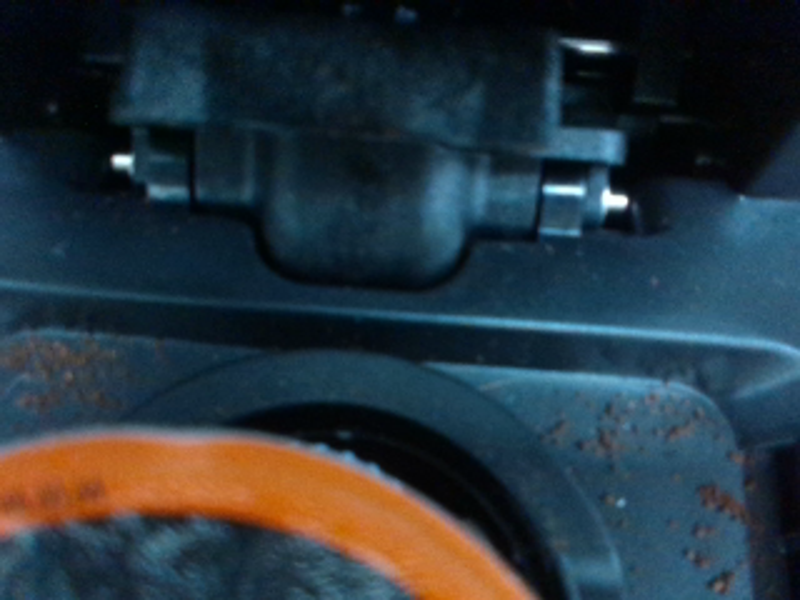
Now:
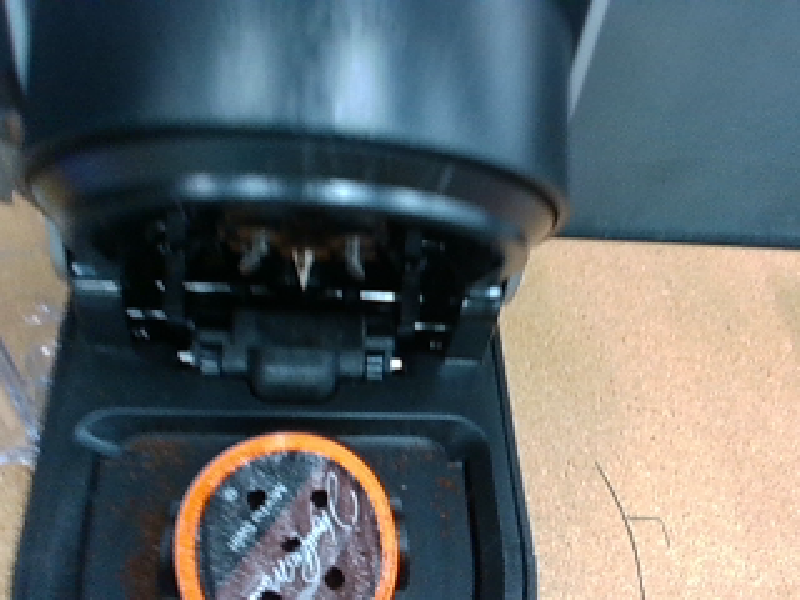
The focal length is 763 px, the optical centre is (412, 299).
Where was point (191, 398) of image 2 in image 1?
[115, 260]
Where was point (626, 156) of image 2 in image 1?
out of view
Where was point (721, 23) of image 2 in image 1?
out of view
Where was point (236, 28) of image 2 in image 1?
out of view
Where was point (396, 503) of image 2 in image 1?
[605, 569]
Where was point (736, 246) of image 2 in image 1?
out of view
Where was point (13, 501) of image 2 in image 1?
hidden
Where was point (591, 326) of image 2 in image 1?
out of view
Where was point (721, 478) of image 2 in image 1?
out of view
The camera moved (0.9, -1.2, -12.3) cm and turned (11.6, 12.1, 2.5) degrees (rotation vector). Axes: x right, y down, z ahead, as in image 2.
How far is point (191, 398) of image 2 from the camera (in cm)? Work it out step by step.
Same point in image 1: (115, 260)
Lens distortion: small
Corrected for the turn = (115, 260) rotated by (-11.6, -12.1, -2.5) degrees = (-94, 439)
Disparity in x = -94 - 191 = -285 px
Pixels from centre = -94 - 412 = -506 px
Depth = (focal length · move right - pixels from centre · move ahead) / disparity = (763 · 0.9 - (-506) · (-12.3)) / (-285) = (686.7 - 6223.8) / (-285) = -5537.1 / (-285) = 19.4 cm
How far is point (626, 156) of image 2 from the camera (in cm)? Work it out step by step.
Same point in image 1: out of view, so can't triangulate
Depth by eye ≈ 59.3 cm
